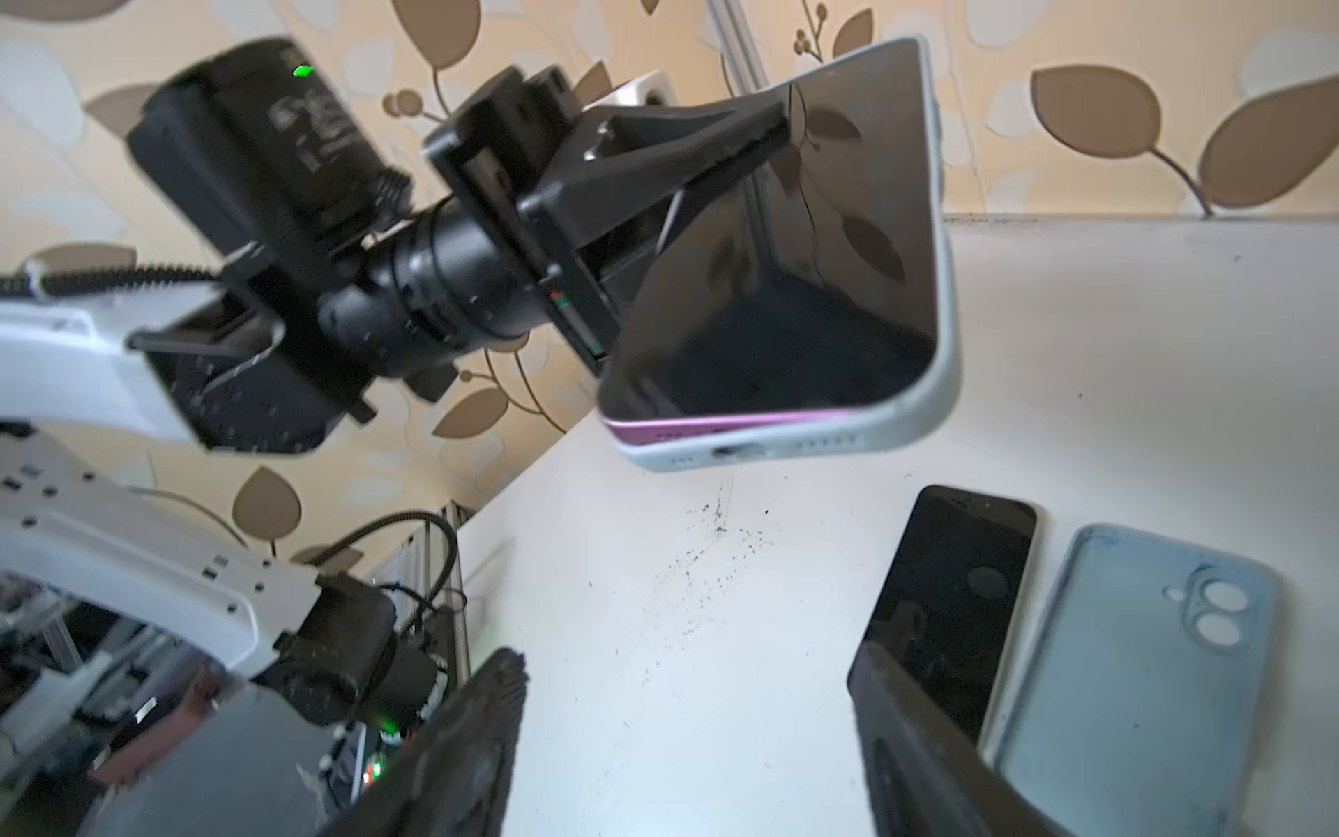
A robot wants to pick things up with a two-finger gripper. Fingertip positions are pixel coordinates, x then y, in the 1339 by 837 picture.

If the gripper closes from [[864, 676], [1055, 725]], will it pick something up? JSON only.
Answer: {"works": false, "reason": "slips"}

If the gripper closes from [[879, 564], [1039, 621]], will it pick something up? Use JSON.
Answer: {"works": true}

